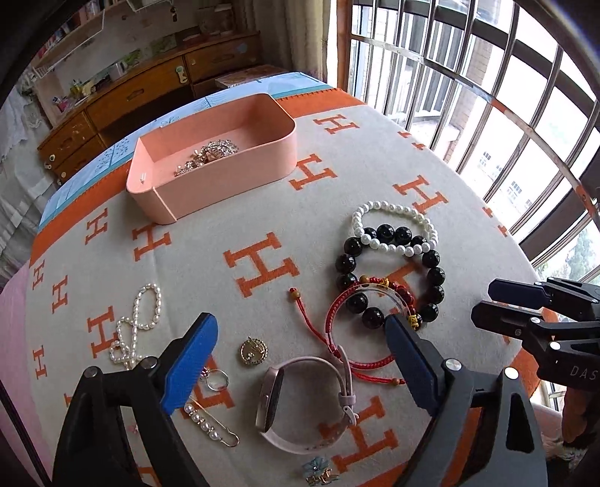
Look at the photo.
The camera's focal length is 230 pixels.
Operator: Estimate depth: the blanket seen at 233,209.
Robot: Its depth is about 20.7 centimeters.
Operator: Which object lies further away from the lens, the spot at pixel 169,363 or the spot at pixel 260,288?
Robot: The spot at pixel 260,288.
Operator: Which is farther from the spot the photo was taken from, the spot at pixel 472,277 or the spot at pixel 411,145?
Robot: Farther: the spot at pixel 411,145
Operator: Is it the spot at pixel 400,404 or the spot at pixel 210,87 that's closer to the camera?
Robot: The spot at pixel 400,404, I think.
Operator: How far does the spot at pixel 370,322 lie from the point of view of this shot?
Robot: Approximately 14.6 centimeters.
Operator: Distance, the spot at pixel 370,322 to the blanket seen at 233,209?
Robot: About 15.3 centimeters apart.
